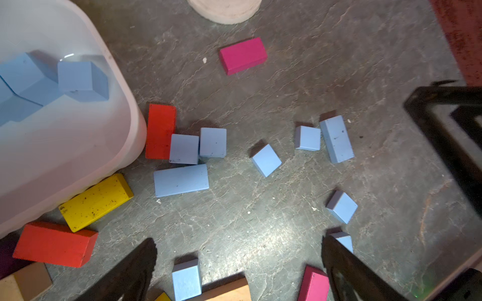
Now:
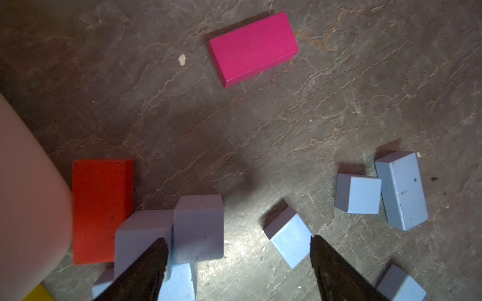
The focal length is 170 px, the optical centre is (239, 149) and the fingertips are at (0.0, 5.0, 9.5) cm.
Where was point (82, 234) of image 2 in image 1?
[151, 142]
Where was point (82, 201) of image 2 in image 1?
[152, 126]
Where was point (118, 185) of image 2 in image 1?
[171, 119]
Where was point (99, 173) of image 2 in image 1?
[161, 112]
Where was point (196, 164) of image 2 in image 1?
[210, 115]
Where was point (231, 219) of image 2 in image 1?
[230, 149]
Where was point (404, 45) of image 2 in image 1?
[333, 57]
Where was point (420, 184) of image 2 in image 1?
[346, 135]
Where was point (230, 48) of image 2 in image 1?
[231, 54]
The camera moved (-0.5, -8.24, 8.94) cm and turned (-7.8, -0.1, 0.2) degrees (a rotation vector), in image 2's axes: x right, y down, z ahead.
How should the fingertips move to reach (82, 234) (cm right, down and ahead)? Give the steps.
In image 1: (151, 142)
Lens distortion: small
Corrected for the turn = (151, 142) rotated by (7.8, 0.1, -0.2) degrees = (150, 119)
Parallax in y = 119 − 234 = -115 px
Pixels from centre = 119 − 149 = -30 px
Depth = (focal length × move down − pixels from centre × move ahead) ÷ parallax = (170 × (-8.24) − (-30) × 8.94) ÷ (-115) = (-1400.8 − (-268.2)) ÷ (-115) = -1132.6 ÷ (-115) = 9.8 cm
Right of the camera ≈ -9.1 cm
Down from the camera ≈ 4.6 cm
Offset = (right, down, depth) − fingertips = (-9.1, 4.6, 9.8) − (0.0, 5.0, 9.5) = (-9.1, -0.4, 0.3) cm
Between the fingers? no
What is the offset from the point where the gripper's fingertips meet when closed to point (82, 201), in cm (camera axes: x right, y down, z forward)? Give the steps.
In image 1: (152, 126)
Lens distortion: small
Corrected for the turn = (152, 126) rotated by (7.8, 0.1, -0.2) degrees = (150, 102)
Parallax in y = 102 − 201 = -99 px
Pixels from centre = 102 − 149 = -47 px
Depth = (focal length × move down − pixels from centre × move ahead) ÷ parallax = (170 × (-8.24) − (-47) × 8.94) ÷ (-99) = (-1400.8 − (-420.18)) ÷ (-99) = -980.62 ÷ (-99) = 9.9 cm
Right of the camera = (x − centre x) × depth ÷ focal length = (82 − 239) × 9.9 ÷ 170 = -9.1 cm
Down from the camera = (y − centre y) × depth ÷ focal length = (201 − 149) × 9.9 ÷ 170 = 3.0 cm
Offset = (right, down, depth) − fingertips = (-9.1, 3.0, 9.9) − (0.0, 5.0, 9.5) = (-9.1, -2.0, 0.4) cm
Between the fingers? no
